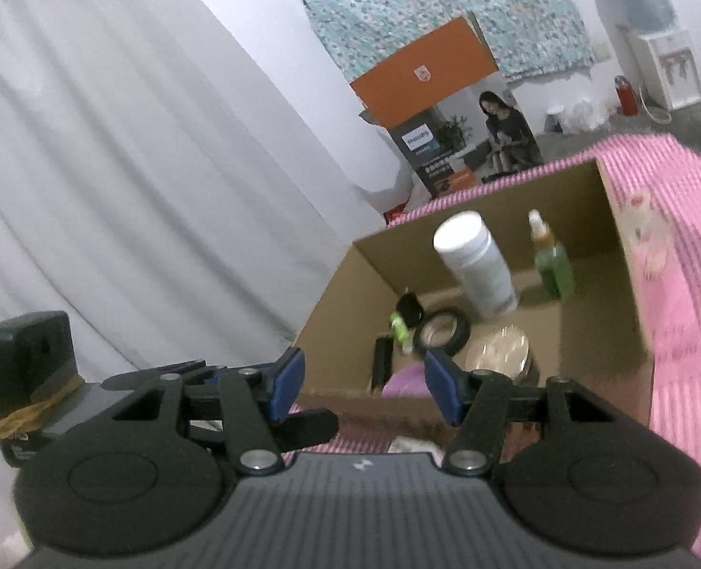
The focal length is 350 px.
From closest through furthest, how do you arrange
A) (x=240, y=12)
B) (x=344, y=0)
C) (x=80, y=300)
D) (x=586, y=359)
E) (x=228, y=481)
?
(x=228, y=481), (x=586, y=359), (x=80, y=300), (x=240, y=12), (x=344, y=0)

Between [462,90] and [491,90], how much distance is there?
98mm

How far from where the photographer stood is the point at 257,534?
1.57 inches

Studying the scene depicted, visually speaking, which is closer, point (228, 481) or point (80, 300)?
point (228, 481)

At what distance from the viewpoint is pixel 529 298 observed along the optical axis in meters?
0.358

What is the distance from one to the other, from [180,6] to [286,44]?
0.577 m

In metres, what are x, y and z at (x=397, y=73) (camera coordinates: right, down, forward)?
(0.146, -0.681, 0.997)

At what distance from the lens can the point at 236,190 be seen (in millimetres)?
1414

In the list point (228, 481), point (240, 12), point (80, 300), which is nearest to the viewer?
point (228, 481)

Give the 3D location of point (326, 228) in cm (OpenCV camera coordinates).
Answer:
(-11.7, -27.7, 174.7)

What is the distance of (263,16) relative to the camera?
1332 millimetres

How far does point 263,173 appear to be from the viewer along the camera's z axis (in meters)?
1.524

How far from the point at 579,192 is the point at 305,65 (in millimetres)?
1624

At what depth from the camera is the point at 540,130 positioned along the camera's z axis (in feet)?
5.064

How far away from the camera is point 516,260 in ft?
1.255

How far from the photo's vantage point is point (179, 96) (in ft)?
4.100

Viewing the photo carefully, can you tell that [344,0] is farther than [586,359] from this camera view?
Yes

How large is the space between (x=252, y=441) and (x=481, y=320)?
0.361 meters

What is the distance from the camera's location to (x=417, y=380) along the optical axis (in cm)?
35.7

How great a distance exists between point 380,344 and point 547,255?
0.753ft

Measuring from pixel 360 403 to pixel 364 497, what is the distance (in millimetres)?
242

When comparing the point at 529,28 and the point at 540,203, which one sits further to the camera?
the point at 529,28

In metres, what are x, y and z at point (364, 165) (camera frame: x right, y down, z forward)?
(0.063, -0.579, 1.654)
